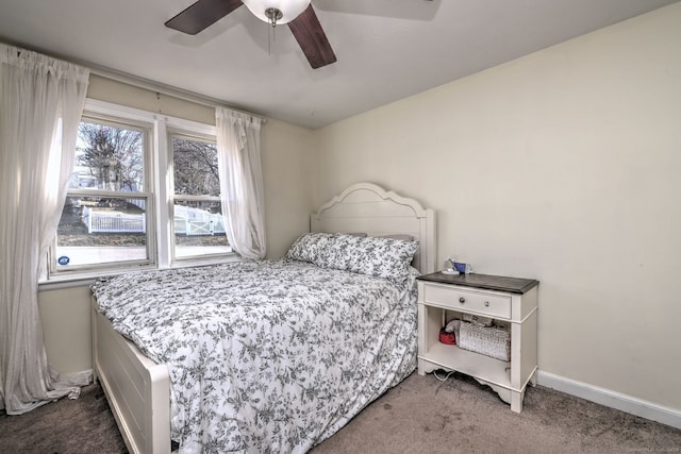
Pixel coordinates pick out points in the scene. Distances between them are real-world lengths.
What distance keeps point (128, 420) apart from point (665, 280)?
2865mm

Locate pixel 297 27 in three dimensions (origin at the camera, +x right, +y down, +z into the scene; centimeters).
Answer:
(-21, -96, 141)

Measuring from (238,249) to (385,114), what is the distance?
1958 millimetres

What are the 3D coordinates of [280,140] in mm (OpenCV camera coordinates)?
(-681, -976, 3330)

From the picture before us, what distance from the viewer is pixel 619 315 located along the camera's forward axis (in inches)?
68.8

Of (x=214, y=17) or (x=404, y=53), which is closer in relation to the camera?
(x=214, y=17)

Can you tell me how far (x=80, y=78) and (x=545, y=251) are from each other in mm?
3424

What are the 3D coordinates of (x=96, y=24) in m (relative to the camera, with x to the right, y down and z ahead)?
(-1.39, -1.15, 1.68)

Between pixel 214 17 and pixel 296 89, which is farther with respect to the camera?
pixel 296 89

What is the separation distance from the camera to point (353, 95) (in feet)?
8.68

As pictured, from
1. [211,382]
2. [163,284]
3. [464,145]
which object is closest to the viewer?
[211,382]

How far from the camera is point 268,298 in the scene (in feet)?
5.13

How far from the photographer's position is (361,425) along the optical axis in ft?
5.38

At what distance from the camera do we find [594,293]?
1829mm

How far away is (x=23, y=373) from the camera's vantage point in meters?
1.82

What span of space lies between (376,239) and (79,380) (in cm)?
238

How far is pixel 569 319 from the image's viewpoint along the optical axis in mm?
1919

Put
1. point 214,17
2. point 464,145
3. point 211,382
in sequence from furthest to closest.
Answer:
point 464,145 → point 214,17 → point 211,382

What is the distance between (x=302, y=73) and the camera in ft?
7.42

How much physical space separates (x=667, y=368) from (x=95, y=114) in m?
4.03

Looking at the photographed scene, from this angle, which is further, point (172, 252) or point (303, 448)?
point (172, 252)

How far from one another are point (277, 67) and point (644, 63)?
2264 millimetres

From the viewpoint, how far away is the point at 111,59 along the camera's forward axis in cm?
202
